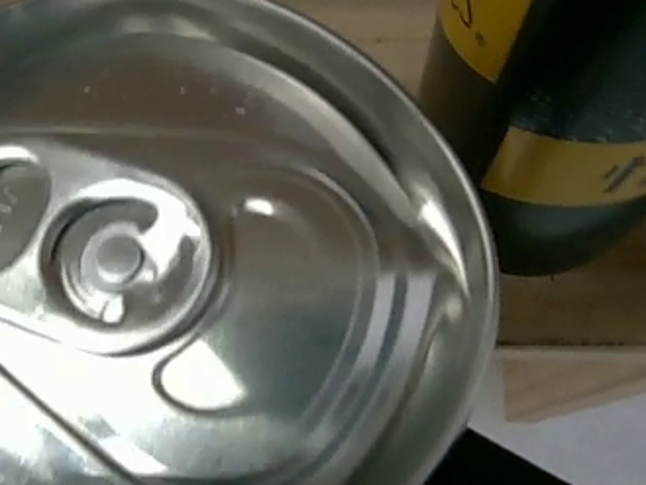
Between pixel (x=609, y=427) and pixel (x=124, y=434), the greater distance from the camera belongs to pixel (x=609, y=427).
As the crow flies, pixel (x=342, y=77) to pixel (x=124, y=434) is 4.3 centimeters.
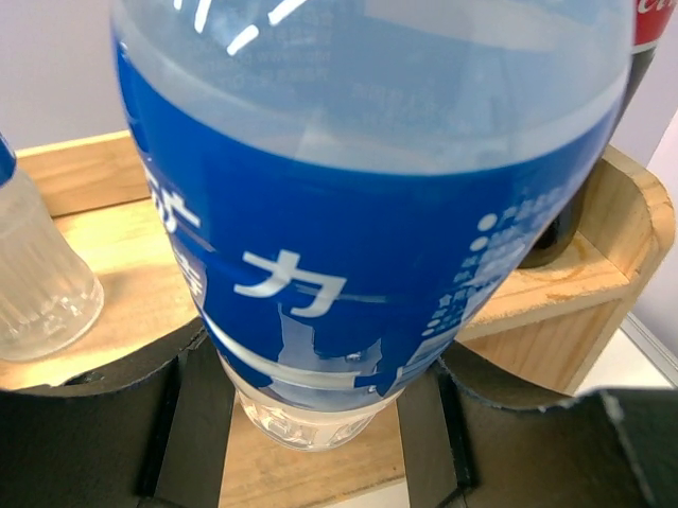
Between pixel (x=42, y=107) and pixel (x=150, y=213), the greater distance from the camera belongs to pixel (x=42, y=107).
As the crow flies, pixel (x=15, y=187) to pixel (x=150, y=213) is 13.2 centimeters.
